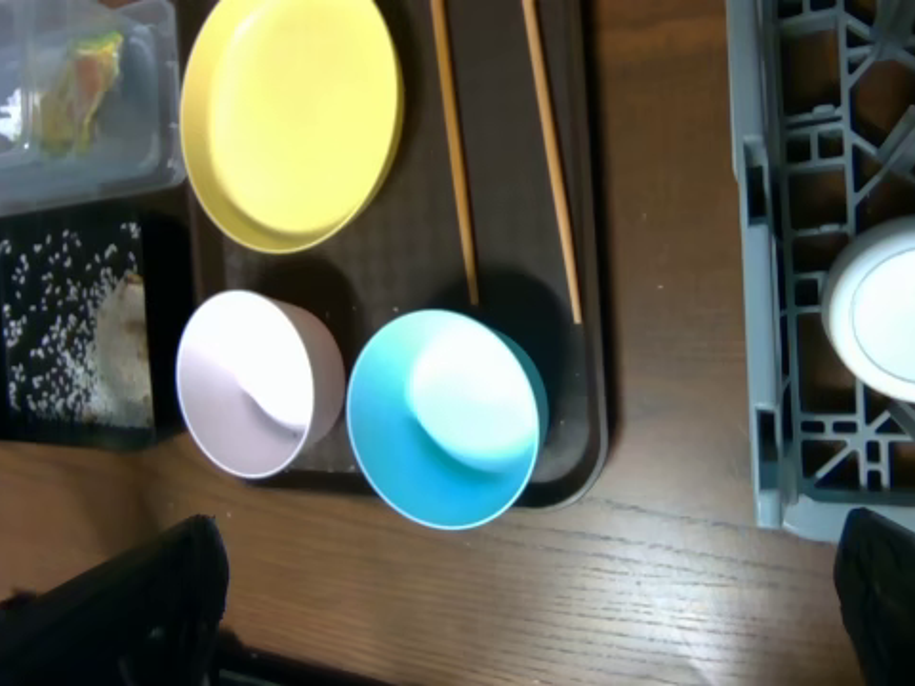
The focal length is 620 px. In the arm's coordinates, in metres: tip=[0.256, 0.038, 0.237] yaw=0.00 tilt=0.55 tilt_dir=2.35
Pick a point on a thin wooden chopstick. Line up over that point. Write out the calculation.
Thin wooden chopstick: pixel (559, 210)
Spot straight below the gripper: (708, 385)
Gap right in the image ≈ -0.080 m
Gap up in the image ≈ 0.094 m
Image right, in the arm's axes = (cos(yaw), sin(yaw)) = (cos(0.00), sin(0.00)) = (1.000, 0.000)
Image up, in the arm's axes = (-sin(yaw), cos(yaw)) = (0.000, 1.000)
Move = gap right * image right + gap up * image up = -0.080 * (1.000, 0.000) + 0.094 * (0.000, 1.000) = (-0.080, 0.094) m
New position = tip + move = (0.256, 0.038) + (-0.080, 0.094) = (0.176, 0.132) m
Distance to move = sqrt((-0.080)^2 + 0.094^2) = 0.123 m
Already lined up (within 0.02 m)? 0.123 >= 0.02, so no
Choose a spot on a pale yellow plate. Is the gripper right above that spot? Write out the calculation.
Pale yellow plate: pixel (292, 75)
Spot straight below the gripper: (708, 385)
Gap right in the image ≈ -0.269 m
Gap up in the image ≈ 0.194 m
Image right, in the arm's axes = (cos(yaw), sin(yaw)) = (cos(0.00), sin(0.00)) = (1.000, 0.000)
Image up, in the arm's axes = (-sin(yaw), cos(yaw)) = (0.000, 1.000)
Move = gap right * image right + gap up * image up = -0.269 * (1.000, 0.000) + 0.194 * (0.000, 1.000) = (-0.269, 0.194) m
New position = tip + move = (0.256, 0.038) + (-0.269, 0.194) = (-0.013, 0.232) m
Distance to move = sqrt((-0.269)^2 + 0.194^2) = 0.332 m
Lined up (within 0.02 m)? 0.332 >= 0.02, so no
